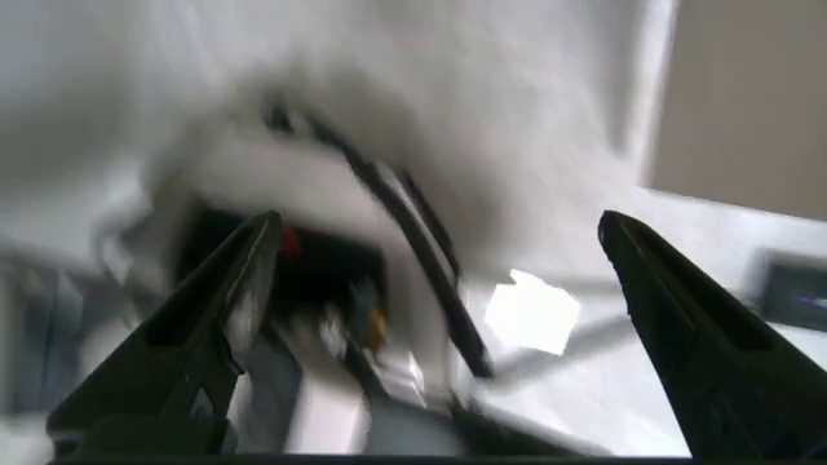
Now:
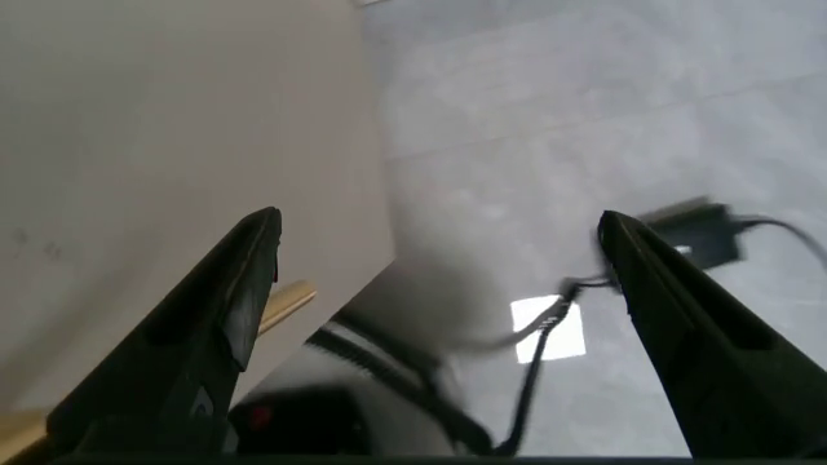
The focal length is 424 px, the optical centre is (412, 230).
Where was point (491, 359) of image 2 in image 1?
[594, 340]
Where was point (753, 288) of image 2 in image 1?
out of view
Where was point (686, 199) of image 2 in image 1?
out of view
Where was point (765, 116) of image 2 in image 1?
out of view
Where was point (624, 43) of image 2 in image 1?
out of view
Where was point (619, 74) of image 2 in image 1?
out of view
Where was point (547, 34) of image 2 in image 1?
out of view
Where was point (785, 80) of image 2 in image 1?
out of view
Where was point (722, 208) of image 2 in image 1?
out of view
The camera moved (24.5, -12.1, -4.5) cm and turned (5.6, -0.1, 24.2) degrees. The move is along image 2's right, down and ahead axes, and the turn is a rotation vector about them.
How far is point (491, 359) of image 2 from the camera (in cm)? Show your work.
In image 1: (594, 340)
Lens distortion: small
Corrected for the turn = (594, 340) rotated by (-5.6, 0.1, -24.2) degrees = (637, 297)
Disparity in x = 637 - 491 = 146 px
Pixels from centre = 637 - 412 = 225 px
Depth = (focal length · move right - pixels from centre · move ahead) / disparity = (424 · 24.5 - 225 · (-4.5)) / 146 = (10388 - (-1012.5)) / 146 = 11400.5 / 146 = 78.1 cm
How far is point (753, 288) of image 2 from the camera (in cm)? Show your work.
In image 1: out of view, so can't triangulate
Depth ≈ 69.2 cm
